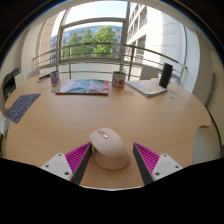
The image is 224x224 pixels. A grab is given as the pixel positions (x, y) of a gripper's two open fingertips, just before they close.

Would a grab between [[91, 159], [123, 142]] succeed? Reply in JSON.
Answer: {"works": true}

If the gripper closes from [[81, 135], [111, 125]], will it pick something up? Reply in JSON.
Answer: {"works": false, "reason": "slips"}

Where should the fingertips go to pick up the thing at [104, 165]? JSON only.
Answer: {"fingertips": [[90, 158], [123, 141]]}

